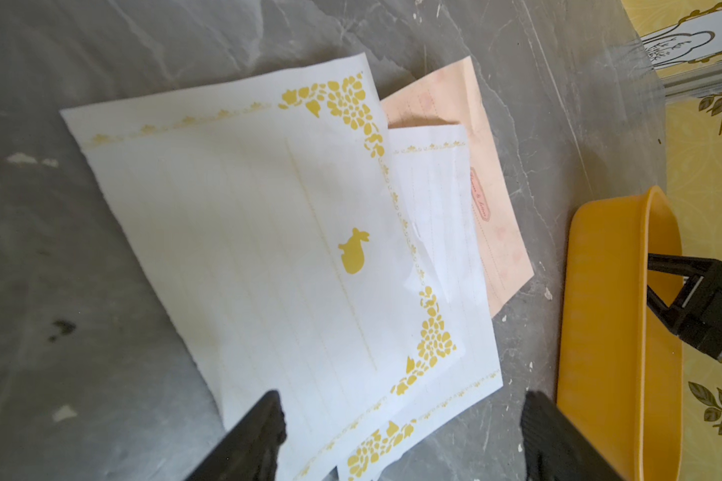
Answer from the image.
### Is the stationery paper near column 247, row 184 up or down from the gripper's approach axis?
Up

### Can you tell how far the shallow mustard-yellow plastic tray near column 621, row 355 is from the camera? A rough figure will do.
24 cm

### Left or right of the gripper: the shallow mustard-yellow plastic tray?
Right

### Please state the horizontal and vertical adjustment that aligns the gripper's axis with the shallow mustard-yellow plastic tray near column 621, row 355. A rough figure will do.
Right 16 cm; down 10 cm

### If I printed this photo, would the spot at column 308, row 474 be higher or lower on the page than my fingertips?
Lower

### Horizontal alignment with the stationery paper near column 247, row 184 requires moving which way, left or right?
Left

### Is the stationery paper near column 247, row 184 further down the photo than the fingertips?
No

